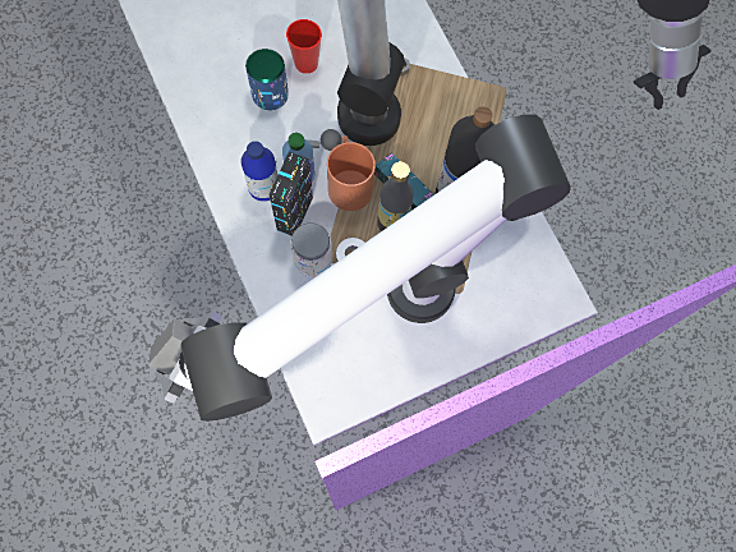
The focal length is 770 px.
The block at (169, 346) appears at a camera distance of 1.29 m.
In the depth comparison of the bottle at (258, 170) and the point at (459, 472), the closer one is the bottle at (258, 170).
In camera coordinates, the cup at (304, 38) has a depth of 1.59 m.
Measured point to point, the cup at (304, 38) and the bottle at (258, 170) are 0.35 m apart.
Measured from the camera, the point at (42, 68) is 2.61 m away.
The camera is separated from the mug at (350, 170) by 1.55 m.
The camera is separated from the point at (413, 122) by 1.59 m.
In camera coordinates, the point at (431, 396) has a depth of 2.30 m.
